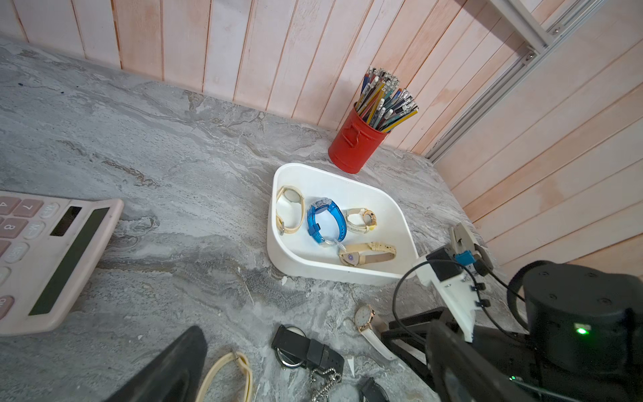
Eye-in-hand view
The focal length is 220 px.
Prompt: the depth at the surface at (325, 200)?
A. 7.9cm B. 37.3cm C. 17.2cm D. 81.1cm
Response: B.

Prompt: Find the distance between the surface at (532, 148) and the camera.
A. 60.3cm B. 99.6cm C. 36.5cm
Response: A.

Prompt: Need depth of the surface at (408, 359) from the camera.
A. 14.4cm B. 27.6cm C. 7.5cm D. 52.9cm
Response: B.

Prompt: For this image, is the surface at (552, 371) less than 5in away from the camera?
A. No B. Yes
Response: A.

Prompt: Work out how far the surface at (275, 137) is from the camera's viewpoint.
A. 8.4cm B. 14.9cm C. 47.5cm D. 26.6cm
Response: C.

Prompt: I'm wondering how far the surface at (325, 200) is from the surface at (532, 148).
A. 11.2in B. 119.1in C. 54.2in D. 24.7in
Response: D.

